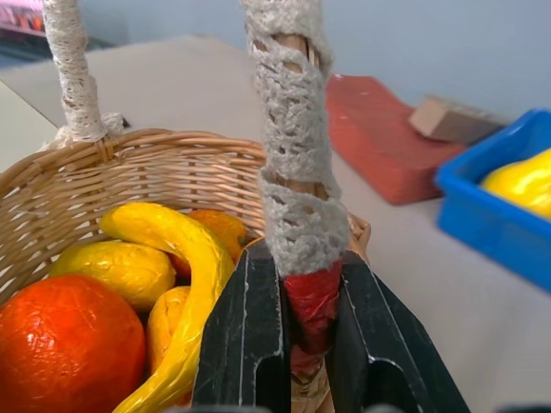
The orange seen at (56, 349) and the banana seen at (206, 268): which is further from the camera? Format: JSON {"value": "banana"}
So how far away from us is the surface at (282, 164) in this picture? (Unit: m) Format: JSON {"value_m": 0.064}
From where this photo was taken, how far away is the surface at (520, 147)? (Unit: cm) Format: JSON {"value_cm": 41.5}
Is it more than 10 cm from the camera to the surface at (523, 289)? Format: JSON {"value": true}
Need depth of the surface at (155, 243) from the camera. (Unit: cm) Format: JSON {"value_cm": 22.3}
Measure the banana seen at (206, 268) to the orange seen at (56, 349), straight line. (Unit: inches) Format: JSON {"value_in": 2.8}
